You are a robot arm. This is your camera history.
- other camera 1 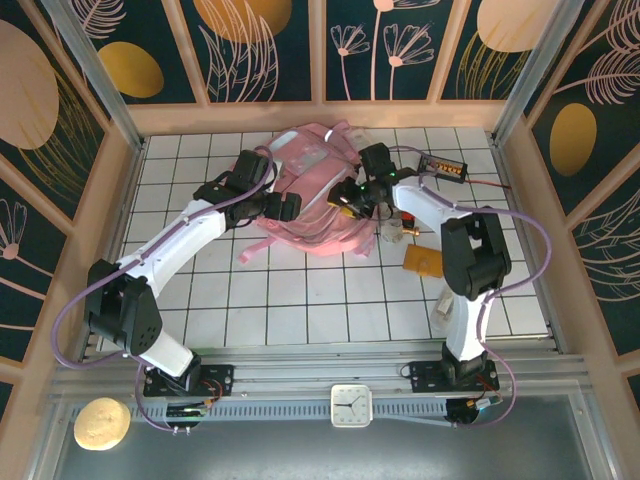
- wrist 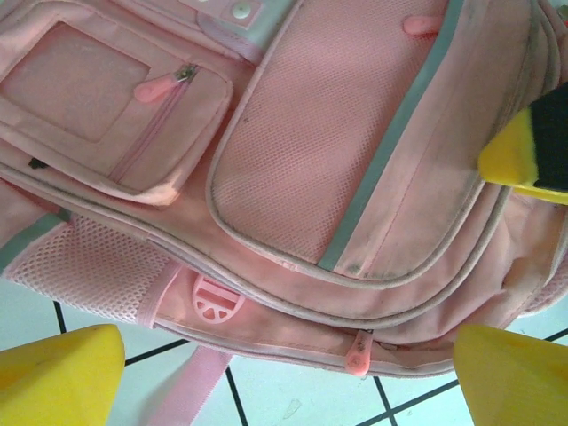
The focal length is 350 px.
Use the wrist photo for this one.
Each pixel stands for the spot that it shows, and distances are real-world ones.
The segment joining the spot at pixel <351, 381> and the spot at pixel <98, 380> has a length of 211 mm.
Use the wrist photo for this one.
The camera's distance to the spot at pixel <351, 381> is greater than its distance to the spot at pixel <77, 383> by 179 mm.
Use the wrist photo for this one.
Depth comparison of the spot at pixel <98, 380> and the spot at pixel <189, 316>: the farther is the spot at pixel <189, 316>.
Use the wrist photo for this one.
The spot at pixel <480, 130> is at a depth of 185 mm.
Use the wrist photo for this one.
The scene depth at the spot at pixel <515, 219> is 191 mm.
